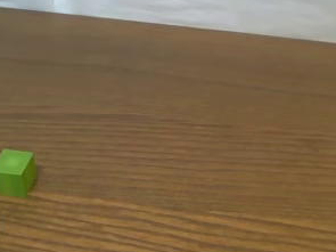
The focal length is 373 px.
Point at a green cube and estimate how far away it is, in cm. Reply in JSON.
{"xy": [14, 172], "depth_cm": 29.2}
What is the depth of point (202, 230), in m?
0.292
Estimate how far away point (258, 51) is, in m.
0.570
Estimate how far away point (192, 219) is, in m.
0.301
